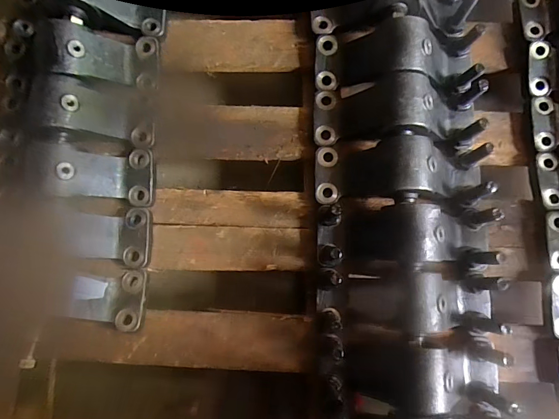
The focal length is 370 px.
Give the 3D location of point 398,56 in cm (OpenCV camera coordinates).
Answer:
(15.2, -19.5, 47.5)

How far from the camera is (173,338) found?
50.4cm

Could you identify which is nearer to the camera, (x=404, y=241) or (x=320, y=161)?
(x=404, y=241)

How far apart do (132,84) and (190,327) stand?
35.7cm

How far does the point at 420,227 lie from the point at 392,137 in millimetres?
116

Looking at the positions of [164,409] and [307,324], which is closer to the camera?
[307,324]

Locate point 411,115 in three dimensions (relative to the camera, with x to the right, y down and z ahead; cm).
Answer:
(16.3, -11.6, 46.1)

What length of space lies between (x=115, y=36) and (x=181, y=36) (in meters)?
0.11

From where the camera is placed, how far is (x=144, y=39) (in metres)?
0.55

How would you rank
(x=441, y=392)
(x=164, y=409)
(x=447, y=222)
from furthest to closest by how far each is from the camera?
(x=164, y=409) → (x=447, y=222) → (x=441, y=392)

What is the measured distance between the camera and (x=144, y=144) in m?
0.53

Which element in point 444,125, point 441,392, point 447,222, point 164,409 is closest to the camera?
point 441,392

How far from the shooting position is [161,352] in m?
0.50

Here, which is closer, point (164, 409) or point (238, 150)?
point (238, 150)

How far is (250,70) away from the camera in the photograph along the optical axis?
56.5 centimetres

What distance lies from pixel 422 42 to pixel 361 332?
1.254ft

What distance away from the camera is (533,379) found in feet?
1.60

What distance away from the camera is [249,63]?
1.862 feet

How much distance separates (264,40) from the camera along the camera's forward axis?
56.5cm

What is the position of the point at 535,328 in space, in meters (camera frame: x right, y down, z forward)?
(0.337, 0.156, 0.491)

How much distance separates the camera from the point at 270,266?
520 mm

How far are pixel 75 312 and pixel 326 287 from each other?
1.062ft

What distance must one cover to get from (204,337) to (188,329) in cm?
2.5
